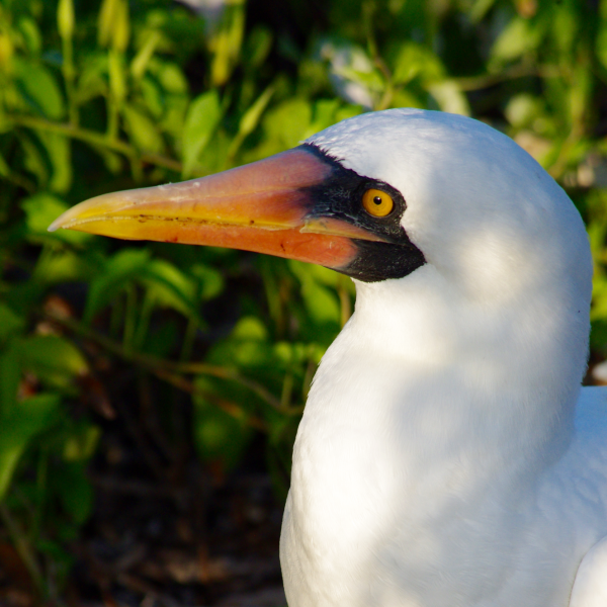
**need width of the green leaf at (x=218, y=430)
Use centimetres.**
2 cm

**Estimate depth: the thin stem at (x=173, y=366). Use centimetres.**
46 cm

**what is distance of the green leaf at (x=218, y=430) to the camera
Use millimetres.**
491 mm

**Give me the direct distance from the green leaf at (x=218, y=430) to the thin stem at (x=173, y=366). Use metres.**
0.05 m

